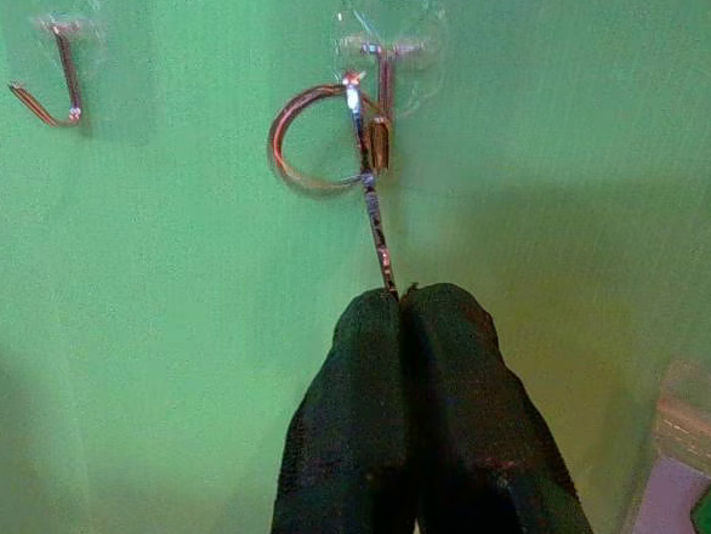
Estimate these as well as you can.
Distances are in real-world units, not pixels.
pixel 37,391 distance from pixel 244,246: 6 in
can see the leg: no
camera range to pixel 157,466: 8 in
